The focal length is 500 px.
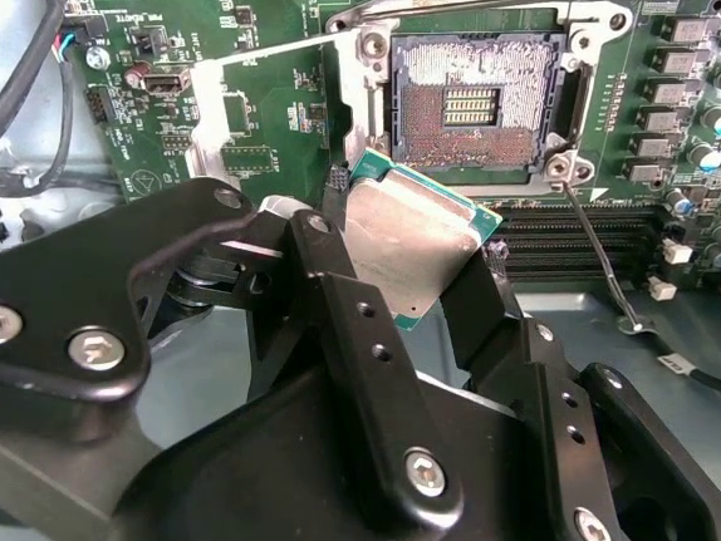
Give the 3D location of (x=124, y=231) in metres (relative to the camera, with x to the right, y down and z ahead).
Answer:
(-0.041, -0.007, 0.088)

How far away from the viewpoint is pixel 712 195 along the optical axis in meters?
0.198

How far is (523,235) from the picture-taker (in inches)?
8.44

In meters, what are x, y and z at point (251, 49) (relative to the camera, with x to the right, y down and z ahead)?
(-0.038, -0.078, 0.172)

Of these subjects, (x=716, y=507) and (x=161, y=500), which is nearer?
(x=161, y=500)

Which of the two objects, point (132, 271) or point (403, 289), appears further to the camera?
point (403, 289)

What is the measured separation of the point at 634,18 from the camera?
0.528 ft

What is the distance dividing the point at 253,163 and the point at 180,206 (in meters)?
0.105

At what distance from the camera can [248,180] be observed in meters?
0.205

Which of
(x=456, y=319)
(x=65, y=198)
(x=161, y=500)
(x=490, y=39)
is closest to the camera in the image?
(x=161, y=500)

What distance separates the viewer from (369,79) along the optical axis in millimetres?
172

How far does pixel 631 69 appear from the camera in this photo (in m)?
0.171

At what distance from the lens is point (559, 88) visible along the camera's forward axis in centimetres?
17.6

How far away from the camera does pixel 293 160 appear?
0.198m

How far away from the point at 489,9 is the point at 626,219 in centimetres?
10.6

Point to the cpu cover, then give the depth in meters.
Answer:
(212, 133), 0.143 meters

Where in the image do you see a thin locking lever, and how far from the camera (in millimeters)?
(585, 224), 186 millimeters

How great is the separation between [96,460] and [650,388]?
20.1 centimetres

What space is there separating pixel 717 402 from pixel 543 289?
8.0 centimetres
